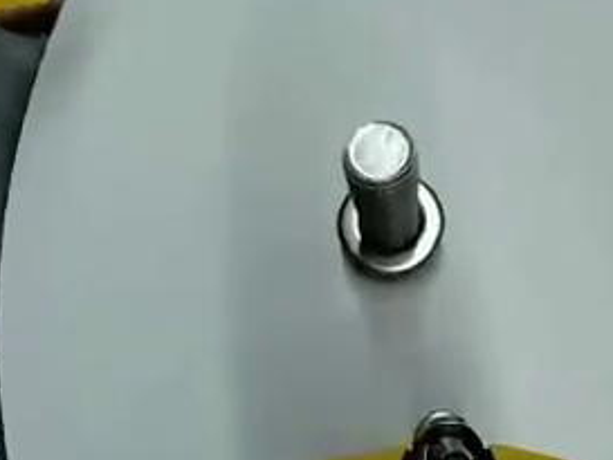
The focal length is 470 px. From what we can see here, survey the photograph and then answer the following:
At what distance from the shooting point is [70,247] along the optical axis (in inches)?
8.11

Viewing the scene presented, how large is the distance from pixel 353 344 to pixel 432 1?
0.17 metres

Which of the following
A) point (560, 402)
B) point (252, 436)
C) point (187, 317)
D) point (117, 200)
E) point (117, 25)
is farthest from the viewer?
point (117, 25)

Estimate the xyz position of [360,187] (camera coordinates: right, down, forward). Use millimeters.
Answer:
(13, -10, 116)

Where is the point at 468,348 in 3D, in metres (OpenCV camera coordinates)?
(0.055, 0.042, 0.154)

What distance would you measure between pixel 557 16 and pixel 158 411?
0.25m

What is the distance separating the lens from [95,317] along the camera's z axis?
0.19 m

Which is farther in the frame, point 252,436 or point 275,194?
point 275,194

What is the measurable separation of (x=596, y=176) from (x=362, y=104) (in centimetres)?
10.2

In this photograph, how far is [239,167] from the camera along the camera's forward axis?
198 mm

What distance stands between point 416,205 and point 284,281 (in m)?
0.06

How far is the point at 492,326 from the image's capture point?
15.4 cm

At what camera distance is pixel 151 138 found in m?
0.21

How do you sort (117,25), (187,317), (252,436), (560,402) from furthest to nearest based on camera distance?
(117,25)
(187,317)
(252,436)
(560,402)

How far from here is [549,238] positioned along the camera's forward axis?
16.0 centimetres

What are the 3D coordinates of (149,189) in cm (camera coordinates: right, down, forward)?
(-7.1, -1.8, 20.5)

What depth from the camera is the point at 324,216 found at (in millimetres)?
182

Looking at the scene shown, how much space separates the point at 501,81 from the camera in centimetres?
18.7

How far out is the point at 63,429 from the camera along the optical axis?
0.583 ft

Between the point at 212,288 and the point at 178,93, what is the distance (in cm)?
10.0

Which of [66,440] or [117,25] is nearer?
[66,440]

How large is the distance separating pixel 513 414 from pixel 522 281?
0.158 ft

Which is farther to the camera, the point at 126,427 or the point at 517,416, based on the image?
the point at 126,427
